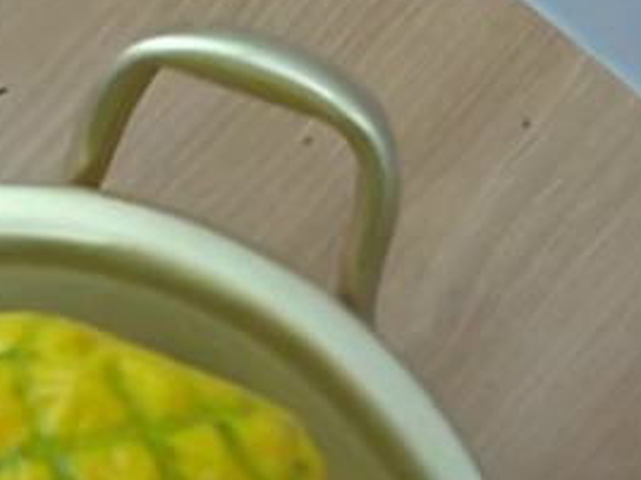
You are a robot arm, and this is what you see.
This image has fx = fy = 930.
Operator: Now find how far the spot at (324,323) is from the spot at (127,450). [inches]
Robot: 2.5
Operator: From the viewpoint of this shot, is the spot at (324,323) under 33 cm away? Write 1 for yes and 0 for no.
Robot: 1
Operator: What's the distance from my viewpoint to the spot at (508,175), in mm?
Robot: 244
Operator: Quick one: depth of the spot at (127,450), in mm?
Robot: 87
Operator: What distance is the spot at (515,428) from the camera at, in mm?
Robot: 223
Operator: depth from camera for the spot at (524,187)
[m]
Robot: 0.243
